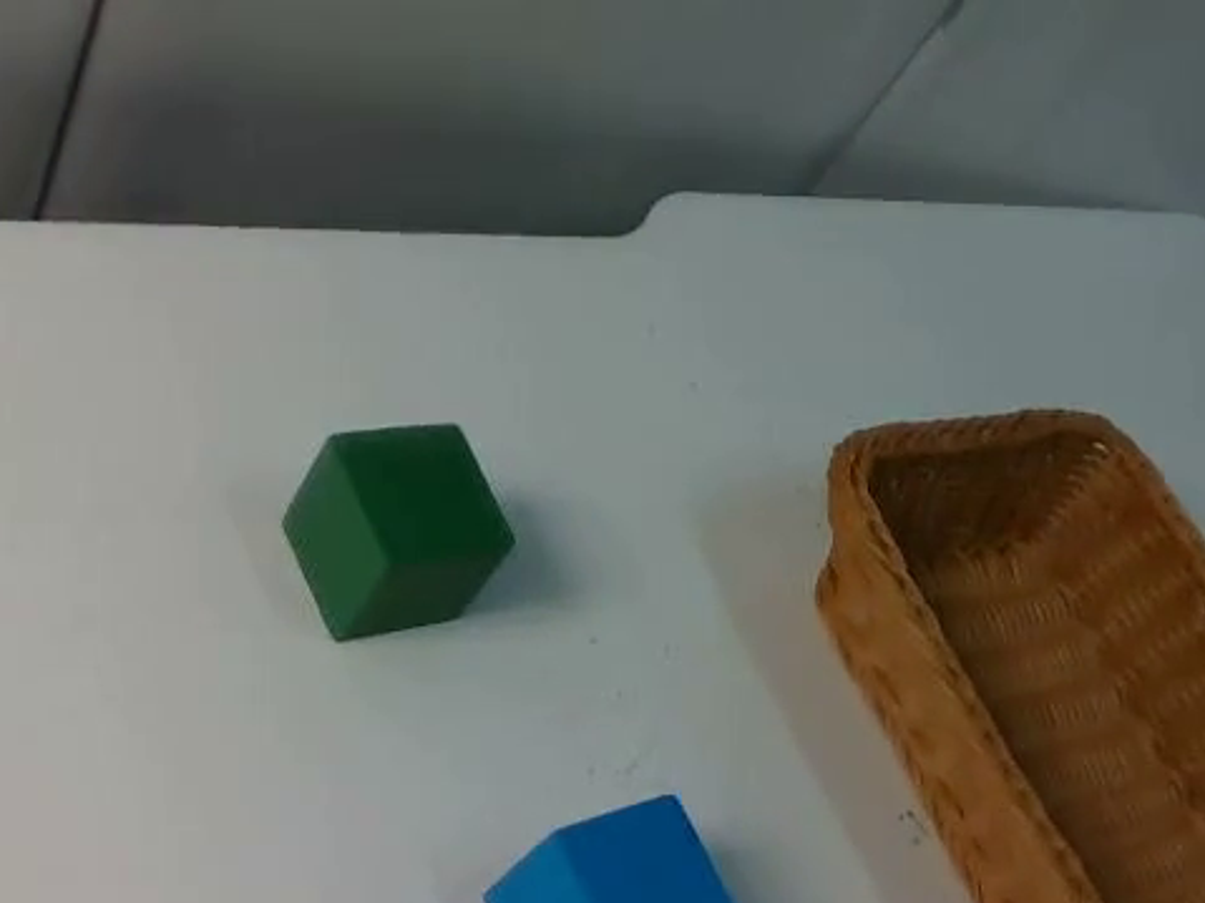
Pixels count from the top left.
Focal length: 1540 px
width of the green cube at <398, 529> (metres):
0.067
